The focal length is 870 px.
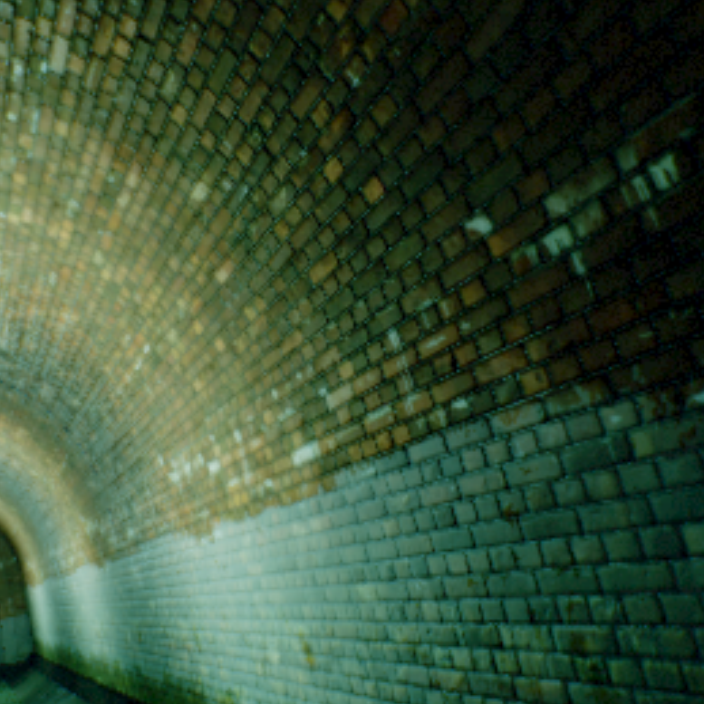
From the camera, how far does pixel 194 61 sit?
373 cm

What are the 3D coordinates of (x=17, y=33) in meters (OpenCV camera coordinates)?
(-1.61, -1.53, 3.99)

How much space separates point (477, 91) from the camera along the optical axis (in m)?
2.82

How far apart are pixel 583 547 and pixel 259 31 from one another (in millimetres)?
2238

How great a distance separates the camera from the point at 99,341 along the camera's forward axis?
7065mm

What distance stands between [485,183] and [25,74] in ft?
8.67

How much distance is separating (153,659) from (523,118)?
7.74 metres

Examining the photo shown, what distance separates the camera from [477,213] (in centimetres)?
301

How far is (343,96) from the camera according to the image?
10.9 feet

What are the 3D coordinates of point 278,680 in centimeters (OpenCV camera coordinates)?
(-49, 209, 557)

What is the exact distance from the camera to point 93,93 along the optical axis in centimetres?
426

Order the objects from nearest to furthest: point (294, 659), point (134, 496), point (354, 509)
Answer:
point (354, 509), point (294, 659), point (134, 496)

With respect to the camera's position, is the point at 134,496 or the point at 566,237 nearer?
the point at 566,237

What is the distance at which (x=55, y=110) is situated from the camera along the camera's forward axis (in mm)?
4494

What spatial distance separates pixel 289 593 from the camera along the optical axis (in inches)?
205

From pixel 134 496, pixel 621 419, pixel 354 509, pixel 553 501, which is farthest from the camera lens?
pixel 134 496

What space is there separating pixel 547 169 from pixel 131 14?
2.05 meters

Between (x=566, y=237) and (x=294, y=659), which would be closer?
(x=566, y=237)

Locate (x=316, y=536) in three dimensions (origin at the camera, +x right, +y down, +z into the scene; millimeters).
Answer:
(-211, 992, 4718)

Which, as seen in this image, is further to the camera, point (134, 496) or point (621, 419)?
point (134, 496)

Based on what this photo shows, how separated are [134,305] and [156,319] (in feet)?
0.79

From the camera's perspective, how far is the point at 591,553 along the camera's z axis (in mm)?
2833

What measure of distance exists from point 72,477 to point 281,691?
21.4 feet
